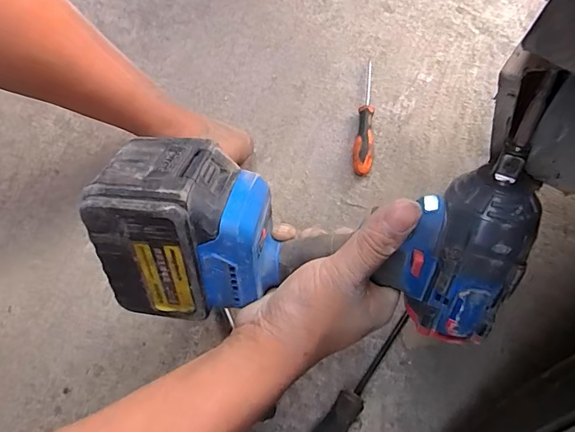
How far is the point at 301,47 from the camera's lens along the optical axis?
562 millimetres

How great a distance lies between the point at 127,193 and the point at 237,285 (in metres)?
0.092

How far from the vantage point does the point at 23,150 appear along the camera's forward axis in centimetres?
51.4

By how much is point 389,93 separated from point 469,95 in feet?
0.322

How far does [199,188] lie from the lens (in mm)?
261

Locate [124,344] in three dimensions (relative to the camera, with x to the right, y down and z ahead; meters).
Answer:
(-0.168, 0.132, 0.438)

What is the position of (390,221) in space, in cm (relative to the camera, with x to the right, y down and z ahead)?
(6.0, 0.3, 24.9)

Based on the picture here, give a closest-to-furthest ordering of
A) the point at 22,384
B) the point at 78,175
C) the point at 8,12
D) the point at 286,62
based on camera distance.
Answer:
1. the point at 8,12
2. the point at 22,384
3. the point at 78,175
4. the point at 286,62

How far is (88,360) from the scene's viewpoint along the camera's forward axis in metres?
0.434

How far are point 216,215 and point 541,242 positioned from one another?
0.383 metres

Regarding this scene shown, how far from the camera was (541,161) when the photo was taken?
0.261m

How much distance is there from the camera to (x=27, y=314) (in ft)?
1.464

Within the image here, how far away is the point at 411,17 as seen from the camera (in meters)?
0.567

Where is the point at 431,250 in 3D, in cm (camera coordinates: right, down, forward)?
(9.0, 2.2, 26.7)

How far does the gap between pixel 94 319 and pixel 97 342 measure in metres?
0.025

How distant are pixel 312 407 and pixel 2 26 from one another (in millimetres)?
406

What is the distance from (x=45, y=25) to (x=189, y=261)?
196 millimetres

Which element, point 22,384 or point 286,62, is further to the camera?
point 286,62

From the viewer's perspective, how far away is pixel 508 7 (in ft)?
1.847

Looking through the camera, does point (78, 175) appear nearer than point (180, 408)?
No

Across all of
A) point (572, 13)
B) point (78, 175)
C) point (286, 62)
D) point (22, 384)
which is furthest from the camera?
point (286, 62)

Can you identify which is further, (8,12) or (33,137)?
(33,137)

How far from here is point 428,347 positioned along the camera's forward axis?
1.458 ft
